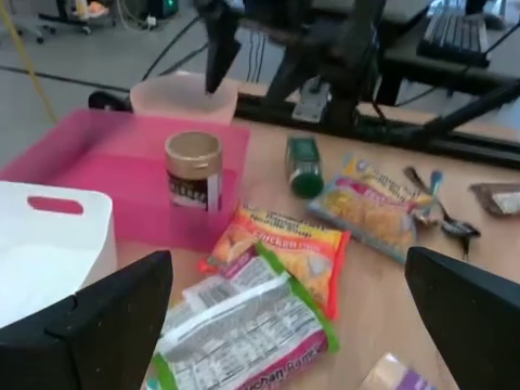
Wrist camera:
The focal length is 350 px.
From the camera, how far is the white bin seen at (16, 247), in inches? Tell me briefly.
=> The camera is 14.4 inches from the white bin.
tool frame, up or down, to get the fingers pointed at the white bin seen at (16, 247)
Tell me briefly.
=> Go down.
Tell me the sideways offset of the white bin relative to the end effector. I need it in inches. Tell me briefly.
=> Something like 10.2 inches to the left.
